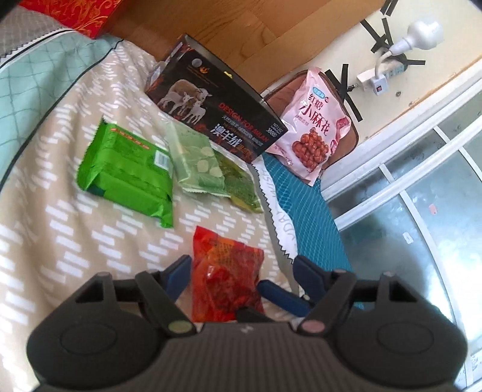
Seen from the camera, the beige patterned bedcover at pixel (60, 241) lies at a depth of 8.9 centimetres.
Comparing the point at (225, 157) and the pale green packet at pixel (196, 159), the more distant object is the point at (225, 157).
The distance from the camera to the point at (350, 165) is 72.0 centimetres.
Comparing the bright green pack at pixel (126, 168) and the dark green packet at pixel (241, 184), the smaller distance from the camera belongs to the bright green pack.
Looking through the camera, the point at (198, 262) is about 15.4 centimetres away.
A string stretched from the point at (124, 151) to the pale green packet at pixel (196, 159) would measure 7.5 centimetres.
